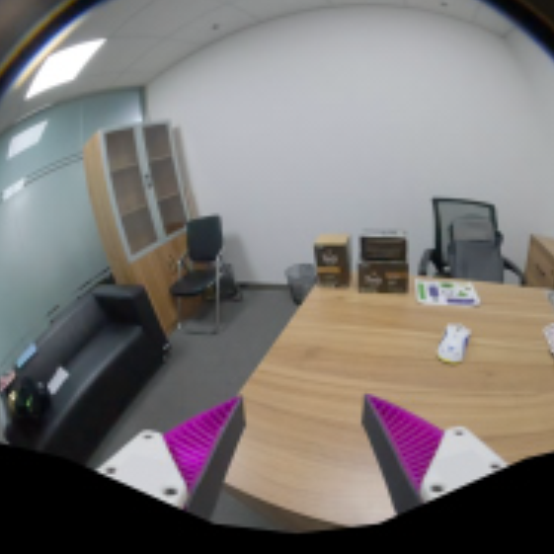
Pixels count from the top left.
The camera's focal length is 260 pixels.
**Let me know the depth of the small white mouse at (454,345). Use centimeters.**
42.4

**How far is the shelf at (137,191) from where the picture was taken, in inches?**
70.9

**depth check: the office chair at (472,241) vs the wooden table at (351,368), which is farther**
office chair

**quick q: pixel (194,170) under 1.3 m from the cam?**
No.

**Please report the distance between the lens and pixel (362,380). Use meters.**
0.449

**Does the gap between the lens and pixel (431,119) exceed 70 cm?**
Yes.

